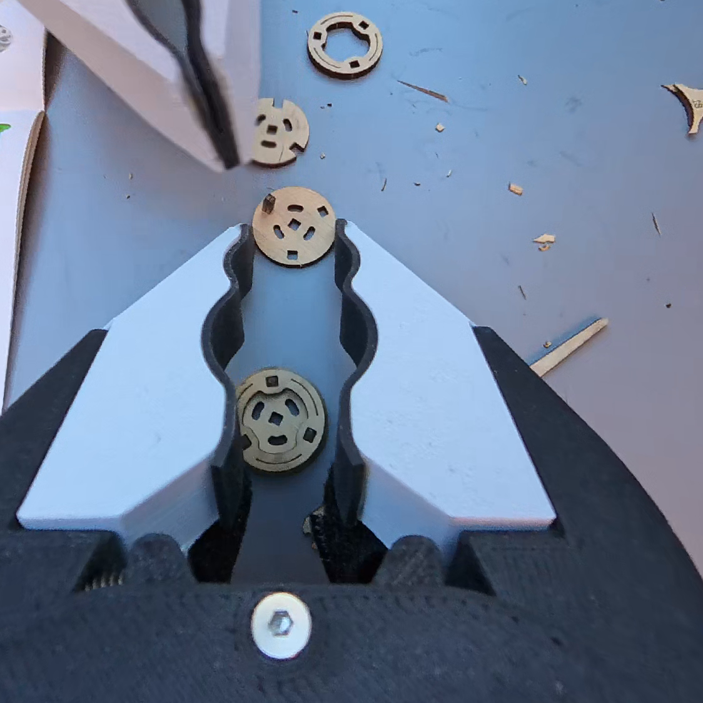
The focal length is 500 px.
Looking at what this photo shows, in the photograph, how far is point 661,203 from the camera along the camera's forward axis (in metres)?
0.168

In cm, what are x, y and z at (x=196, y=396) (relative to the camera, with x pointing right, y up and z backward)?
(-2.6, -0.6, -8.1)

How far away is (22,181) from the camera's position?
0.450 ft

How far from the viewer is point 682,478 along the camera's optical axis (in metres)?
0.156

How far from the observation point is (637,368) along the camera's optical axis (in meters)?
0.159

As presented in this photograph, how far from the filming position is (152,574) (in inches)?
2.36

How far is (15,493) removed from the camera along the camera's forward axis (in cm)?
6.6

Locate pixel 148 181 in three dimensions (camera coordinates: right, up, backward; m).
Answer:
(-0.066, 0.055, -0.148)

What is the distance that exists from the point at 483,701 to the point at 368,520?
0.029m

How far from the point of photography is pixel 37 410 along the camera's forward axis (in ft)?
0.248

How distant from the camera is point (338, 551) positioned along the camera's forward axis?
14.0 cm

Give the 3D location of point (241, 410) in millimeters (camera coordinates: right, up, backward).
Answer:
(-31, -15, -137)

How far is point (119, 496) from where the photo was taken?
0.067m
